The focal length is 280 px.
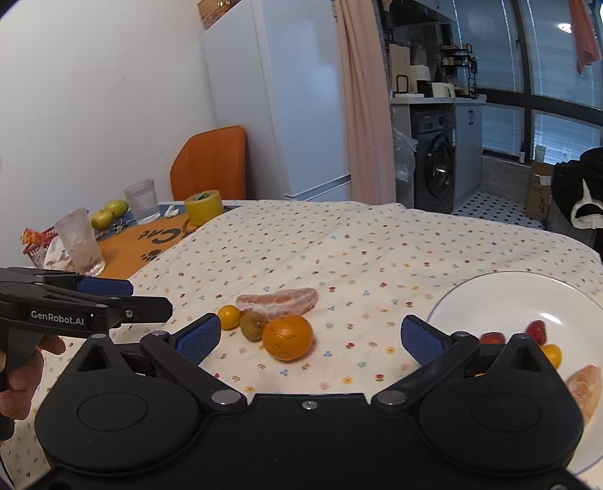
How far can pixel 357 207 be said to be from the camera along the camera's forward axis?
495 millimetres

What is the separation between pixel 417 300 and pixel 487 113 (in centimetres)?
269.6

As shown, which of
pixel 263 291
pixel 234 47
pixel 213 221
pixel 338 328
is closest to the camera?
pixel 338 328

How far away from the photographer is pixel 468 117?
5.926ft

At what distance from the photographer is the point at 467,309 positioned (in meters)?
0.218

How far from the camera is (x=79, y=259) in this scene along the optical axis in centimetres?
39.7

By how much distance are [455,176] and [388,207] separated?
1.751m

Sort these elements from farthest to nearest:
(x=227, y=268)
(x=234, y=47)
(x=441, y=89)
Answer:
(x=441, y=89) → (x=234, y=47) → (x=227, y=268)

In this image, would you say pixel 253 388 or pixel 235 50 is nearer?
pixel 253 388

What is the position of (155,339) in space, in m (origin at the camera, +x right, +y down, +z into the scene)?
(-0.050, 0.029, 0.079)

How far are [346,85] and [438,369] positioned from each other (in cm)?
119.1

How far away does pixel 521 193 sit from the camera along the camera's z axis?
195.9cm

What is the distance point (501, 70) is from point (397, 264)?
2.675m

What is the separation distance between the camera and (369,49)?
974 millimetres

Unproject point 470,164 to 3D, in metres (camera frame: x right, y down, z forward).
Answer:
(1.364, -0.715, 2.035)

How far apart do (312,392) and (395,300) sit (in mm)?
131

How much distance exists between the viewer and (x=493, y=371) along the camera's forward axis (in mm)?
58

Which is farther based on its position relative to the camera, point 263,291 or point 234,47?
point 234,47

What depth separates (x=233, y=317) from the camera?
0.273m

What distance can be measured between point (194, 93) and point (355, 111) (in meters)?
0.779

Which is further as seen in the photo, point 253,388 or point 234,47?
point 234,47

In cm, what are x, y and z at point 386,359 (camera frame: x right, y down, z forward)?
(6.4, 9.3, 21.8)

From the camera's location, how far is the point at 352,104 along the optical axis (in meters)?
1.061
